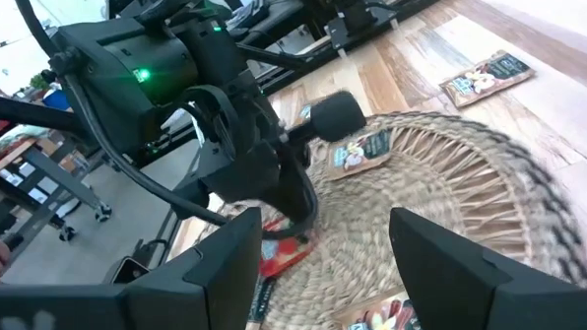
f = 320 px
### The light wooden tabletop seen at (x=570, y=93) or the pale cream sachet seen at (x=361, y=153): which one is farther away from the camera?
pale cream sachet

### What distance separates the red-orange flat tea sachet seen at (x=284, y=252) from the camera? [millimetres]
306

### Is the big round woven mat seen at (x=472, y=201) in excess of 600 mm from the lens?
no

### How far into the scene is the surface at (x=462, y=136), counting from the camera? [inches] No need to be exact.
12

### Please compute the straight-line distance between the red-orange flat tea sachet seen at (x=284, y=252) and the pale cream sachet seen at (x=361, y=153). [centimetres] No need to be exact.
14

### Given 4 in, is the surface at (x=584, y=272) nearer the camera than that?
no

